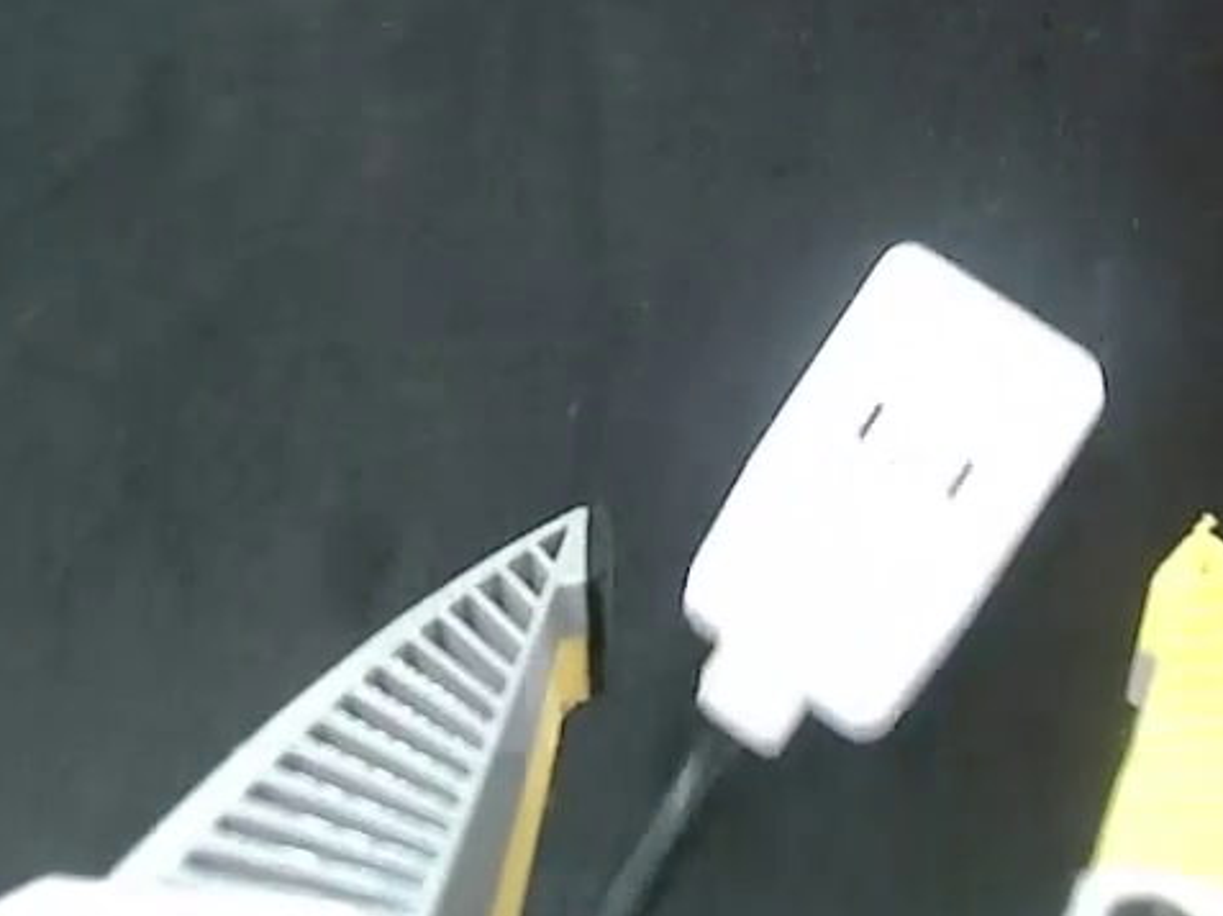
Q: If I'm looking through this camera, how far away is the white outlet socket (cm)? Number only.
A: 13.6
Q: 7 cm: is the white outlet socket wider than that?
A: no
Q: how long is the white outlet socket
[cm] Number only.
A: 6.1
